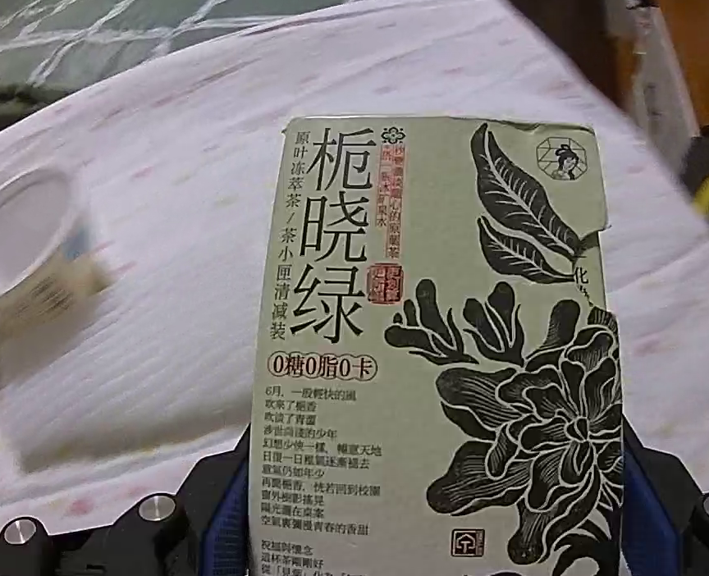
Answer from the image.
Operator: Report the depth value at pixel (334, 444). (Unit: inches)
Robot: 3.4 in
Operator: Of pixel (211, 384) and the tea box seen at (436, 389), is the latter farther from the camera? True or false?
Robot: false
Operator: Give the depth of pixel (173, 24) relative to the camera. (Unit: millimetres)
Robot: 863 mm
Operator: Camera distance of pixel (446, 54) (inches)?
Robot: 12.6 in
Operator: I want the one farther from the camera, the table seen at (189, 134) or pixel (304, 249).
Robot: the table seen at (189, 134)
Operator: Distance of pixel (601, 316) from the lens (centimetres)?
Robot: 8.8 cm
